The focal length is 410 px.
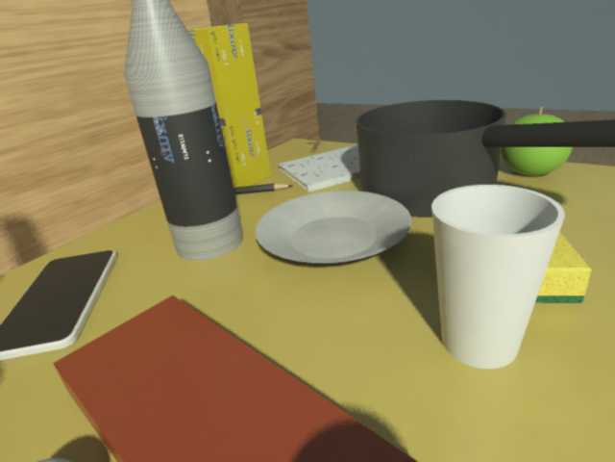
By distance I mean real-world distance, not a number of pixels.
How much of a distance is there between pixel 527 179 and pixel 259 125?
1.210ft

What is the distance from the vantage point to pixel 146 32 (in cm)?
34.4

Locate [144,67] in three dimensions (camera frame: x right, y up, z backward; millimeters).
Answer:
(-137, 137, -347)

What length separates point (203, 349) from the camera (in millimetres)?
270

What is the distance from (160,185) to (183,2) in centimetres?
54.2

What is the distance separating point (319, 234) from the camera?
1.467ft

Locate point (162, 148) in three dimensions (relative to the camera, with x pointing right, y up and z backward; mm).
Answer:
(-133, 75, -378)

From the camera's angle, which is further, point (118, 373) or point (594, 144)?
point (594, 144)

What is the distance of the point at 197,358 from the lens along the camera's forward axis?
0.263 m

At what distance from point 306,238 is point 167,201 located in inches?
5.76

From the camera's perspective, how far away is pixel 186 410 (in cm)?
22.8

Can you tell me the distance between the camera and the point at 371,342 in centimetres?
30.1

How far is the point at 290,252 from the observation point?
0.407 metres

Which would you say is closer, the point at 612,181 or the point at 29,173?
the point at 612,181

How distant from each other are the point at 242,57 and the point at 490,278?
1.482ft

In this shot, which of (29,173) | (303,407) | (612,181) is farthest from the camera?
(29,173)

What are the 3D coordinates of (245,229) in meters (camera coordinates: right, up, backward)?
(-0.073, 0.002, -0.485)

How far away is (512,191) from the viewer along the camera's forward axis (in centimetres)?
26.3

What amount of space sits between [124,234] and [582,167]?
1.956 feet

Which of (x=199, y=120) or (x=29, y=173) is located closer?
(x=199, y=120)

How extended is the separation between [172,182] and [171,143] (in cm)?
3.8

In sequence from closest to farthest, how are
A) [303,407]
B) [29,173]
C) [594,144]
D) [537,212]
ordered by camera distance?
[303,407], [537,212], [594,144], [29,173]

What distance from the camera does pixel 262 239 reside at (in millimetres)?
416
